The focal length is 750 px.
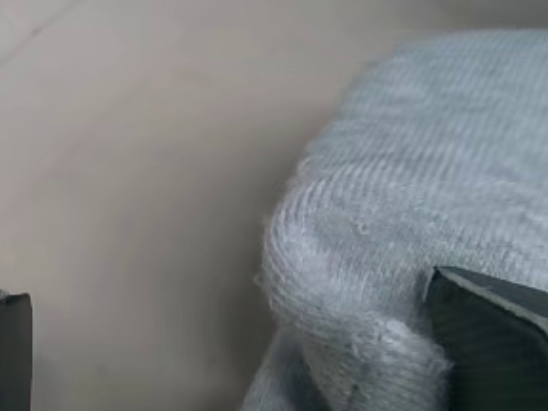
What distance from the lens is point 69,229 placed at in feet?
0.52

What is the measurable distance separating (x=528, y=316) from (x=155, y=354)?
7.2 cm

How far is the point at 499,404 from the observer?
0.08 metres

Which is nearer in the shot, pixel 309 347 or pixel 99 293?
pixel 309 347

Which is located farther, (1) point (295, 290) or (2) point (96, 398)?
(2) point (96, 398)

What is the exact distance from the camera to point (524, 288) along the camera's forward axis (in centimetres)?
9.0

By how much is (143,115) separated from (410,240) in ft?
0.32

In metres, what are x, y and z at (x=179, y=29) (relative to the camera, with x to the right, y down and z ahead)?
(-0.026, -0.048, 0.208)

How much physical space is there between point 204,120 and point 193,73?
0.064 feet

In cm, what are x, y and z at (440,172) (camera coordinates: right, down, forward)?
(2.3, -0.4, 11.2)

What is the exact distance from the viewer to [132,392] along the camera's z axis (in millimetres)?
126

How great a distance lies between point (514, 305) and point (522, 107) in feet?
0.17

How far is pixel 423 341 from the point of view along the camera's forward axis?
0.301 ft

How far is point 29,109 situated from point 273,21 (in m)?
0.07

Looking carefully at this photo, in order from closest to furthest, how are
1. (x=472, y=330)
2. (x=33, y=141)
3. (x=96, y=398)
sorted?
(x=472, y=330)
(x=96, y=398)
(x=33, y=141)

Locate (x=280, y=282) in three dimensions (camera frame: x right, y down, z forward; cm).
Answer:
(0.1, 1.0, 9.7)

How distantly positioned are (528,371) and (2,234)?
0.384 ft

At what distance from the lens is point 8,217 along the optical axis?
0.16 m

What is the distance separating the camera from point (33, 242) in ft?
0.51

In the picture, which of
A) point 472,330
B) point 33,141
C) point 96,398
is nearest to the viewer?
point 472,330

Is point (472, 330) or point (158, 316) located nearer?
point (472, 330)

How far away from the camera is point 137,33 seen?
8.20 inches

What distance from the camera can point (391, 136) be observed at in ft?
0.39
